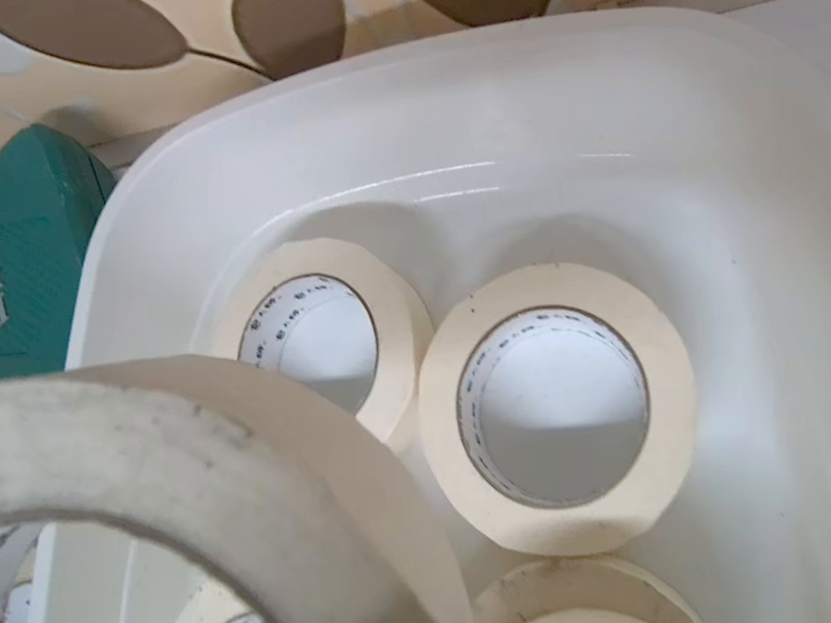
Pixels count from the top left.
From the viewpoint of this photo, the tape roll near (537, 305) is 0.273 meters away.
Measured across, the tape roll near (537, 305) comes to 0.113 meters.
